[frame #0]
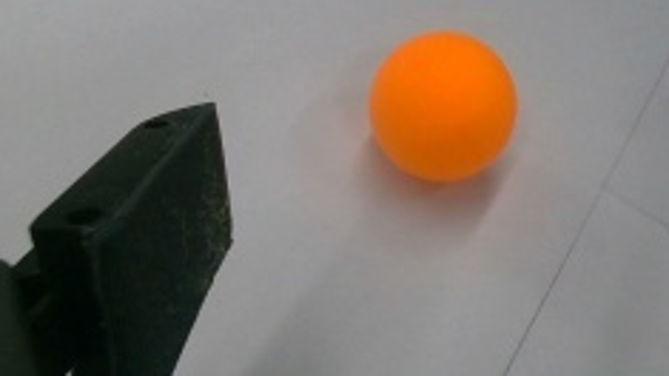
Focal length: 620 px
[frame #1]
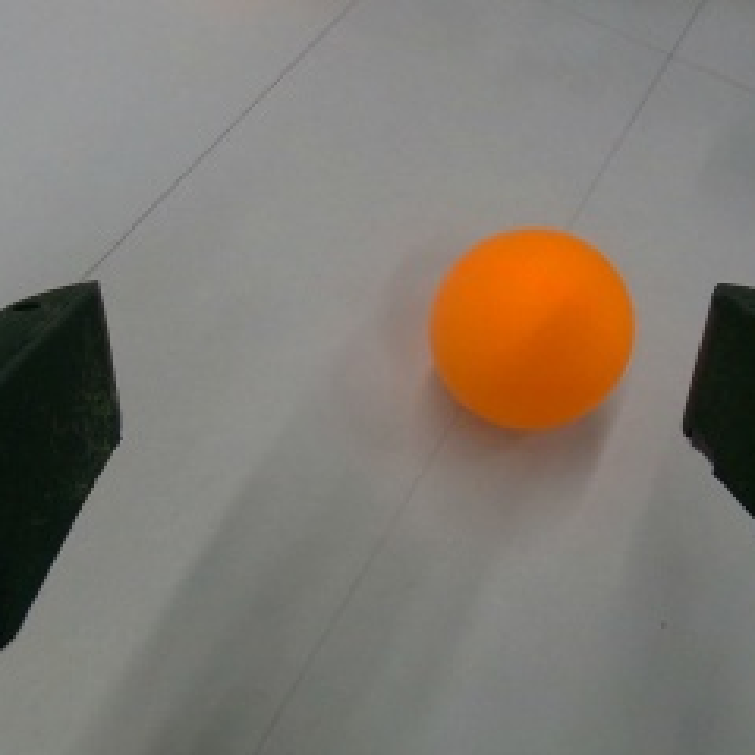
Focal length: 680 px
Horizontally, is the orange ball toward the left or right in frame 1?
right
